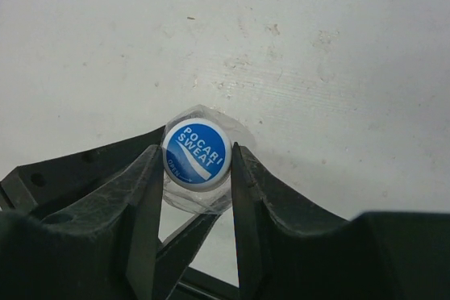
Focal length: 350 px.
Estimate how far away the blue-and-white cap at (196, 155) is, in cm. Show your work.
Physical size ≈ 2.9 cm
Endpoints: (196, 118), (196, 190)
Size in the image = 190 - 118 = 72 px
Distance = focal length · physical size / size in the image = 350 · 2.9 / 72 = 14.1 cm
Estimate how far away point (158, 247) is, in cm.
19.5
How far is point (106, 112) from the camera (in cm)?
55.6
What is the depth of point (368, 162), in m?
0.429
